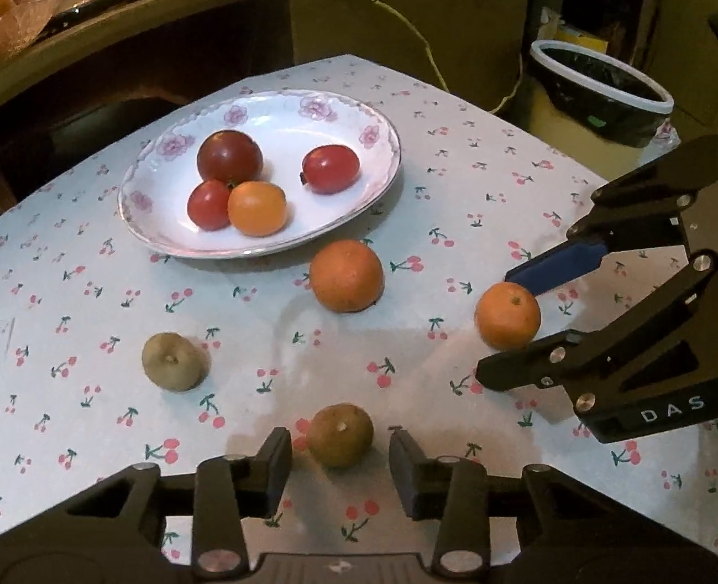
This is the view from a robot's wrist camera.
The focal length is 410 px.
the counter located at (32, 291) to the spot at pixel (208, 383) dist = 0.167 m
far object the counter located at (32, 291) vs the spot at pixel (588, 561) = the counter located at (32, 291)
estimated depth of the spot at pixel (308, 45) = 0.414 m
